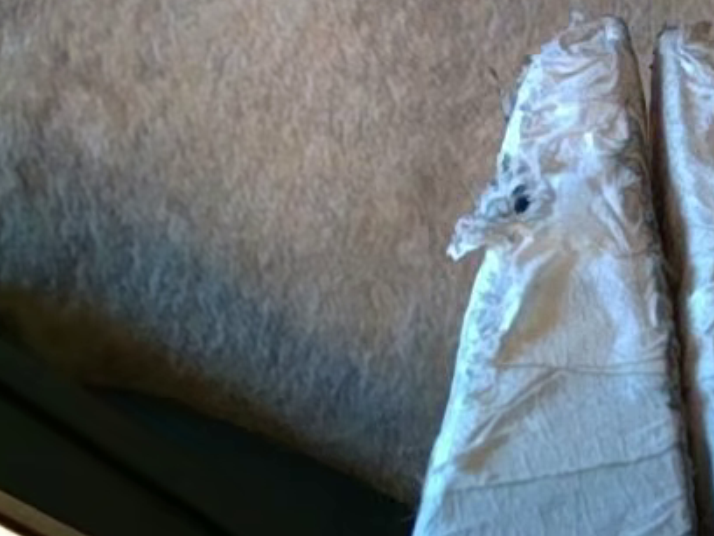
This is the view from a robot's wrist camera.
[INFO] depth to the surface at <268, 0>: 53.8 cm
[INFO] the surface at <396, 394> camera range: 59.0 cm
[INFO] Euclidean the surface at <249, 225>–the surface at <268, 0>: 11.2 cm
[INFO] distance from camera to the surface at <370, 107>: 54.6 cm
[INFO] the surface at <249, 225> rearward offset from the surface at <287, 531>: 14.7 cm
